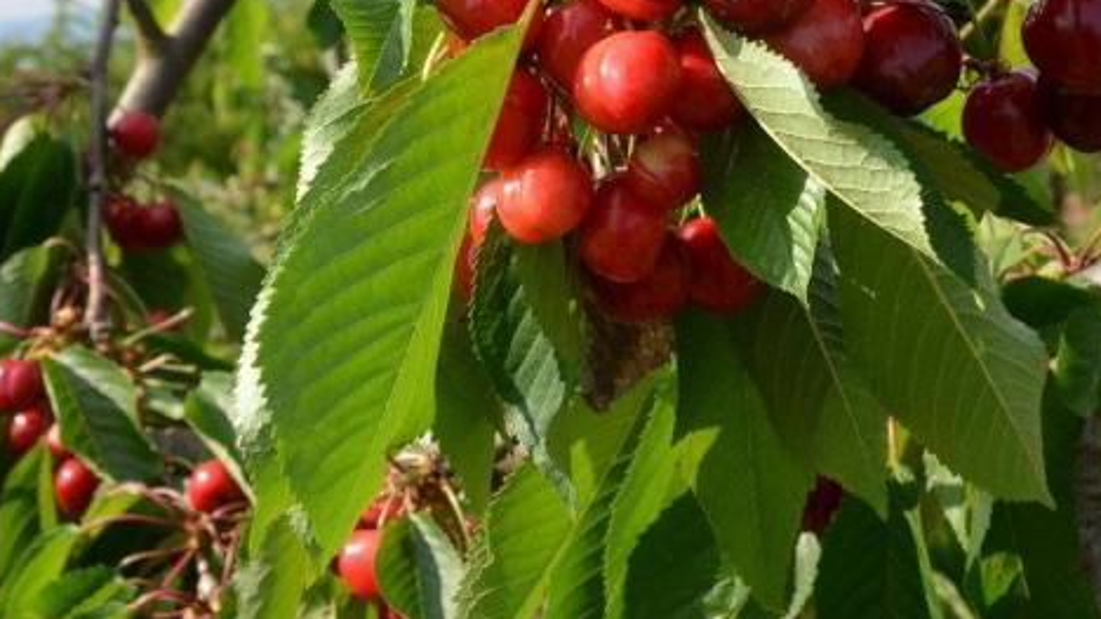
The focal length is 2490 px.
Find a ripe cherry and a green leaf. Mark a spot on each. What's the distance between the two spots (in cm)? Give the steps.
Ripe cherry: pixel (1083, 31), depth ≈ 53.1 cm
Green leaf: pixel (372, 283), depth ≈ 47.0 cm
Offset across the image ≈ 14.6 cm
Depth offset = 53.1 − 47.0 = 6.1 cm
Total distance = √(offset across the image² + depth offset²) = √(14.6² + 6.1²) = 15.8 cm
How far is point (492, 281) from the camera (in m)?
0.50
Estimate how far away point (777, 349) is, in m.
0.52
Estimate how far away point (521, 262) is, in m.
0.50
